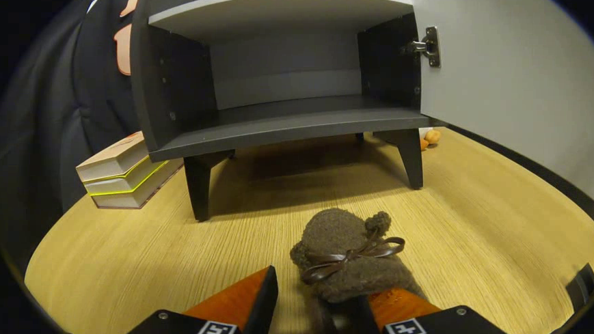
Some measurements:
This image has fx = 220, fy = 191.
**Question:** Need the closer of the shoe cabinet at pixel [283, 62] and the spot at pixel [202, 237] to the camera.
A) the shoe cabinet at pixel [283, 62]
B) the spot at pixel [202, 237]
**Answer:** B

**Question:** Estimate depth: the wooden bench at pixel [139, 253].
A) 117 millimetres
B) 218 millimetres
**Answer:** B

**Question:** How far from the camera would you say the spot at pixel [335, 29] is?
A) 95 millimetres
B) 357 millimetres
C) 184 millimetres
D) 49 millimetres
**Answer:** B

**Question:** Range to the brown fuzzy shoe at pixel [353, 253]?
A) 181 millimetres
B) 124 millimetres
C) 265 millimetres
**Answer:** B

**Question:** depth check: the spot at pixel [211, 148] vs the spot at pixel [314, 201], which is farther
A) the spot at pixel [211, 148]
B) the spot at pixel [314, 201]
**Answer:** B

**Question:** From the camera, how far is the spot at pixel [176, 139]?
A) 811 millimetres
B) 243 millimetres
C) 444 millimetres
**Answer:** B

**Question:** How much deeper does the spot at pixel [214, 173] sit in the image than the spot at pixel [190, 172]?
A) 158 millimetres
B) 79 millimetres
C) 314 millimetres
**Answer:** A

